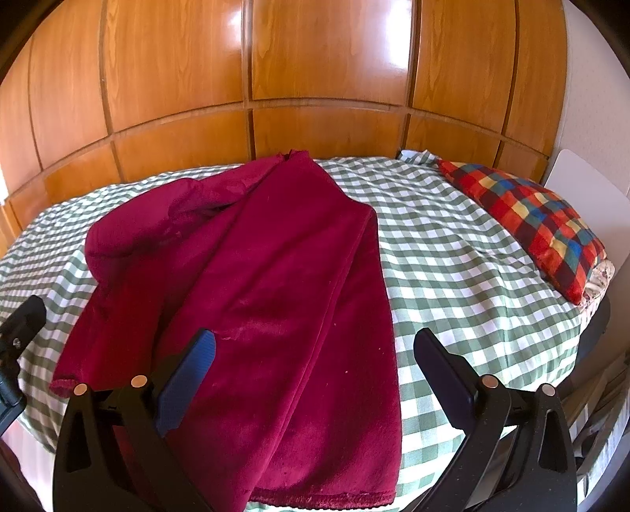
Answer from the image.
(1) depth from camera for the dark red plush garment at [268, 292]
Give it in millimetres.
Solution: 211 millimetres
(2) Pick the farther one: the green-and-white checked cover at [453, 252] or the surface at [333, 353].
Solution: the green-and-white checked cover at [453, 252]
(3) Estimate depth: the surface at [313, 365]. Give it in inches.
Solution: 6.6 inches
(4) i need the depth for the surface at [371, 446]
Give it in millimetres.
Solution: 124 millimetres
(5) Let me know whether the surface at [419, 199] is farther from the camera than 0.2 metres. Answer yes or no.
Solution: yes
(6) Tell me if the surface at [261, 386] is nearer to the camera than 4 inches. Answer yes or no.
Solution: no
